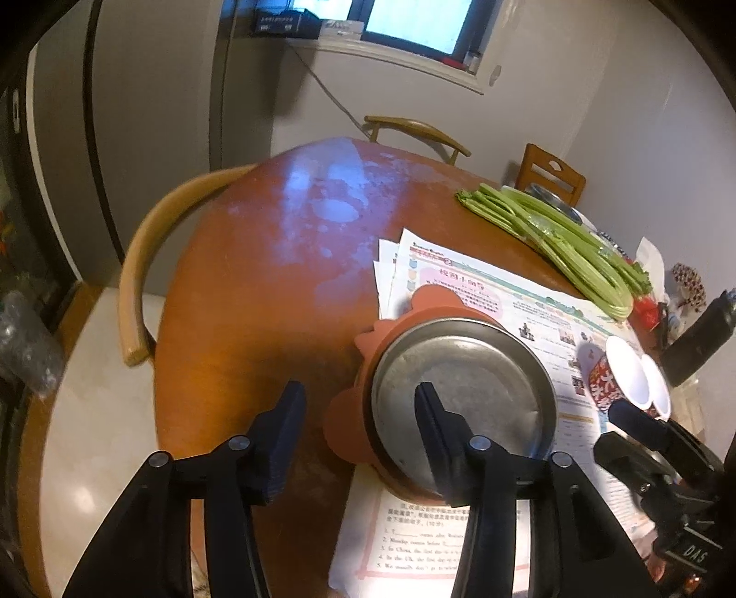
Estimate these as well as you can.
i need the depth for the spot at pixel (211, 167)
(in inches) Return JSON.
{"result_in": 24.6}
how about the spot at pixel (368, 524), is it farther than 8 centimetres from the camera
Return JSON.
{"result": true}
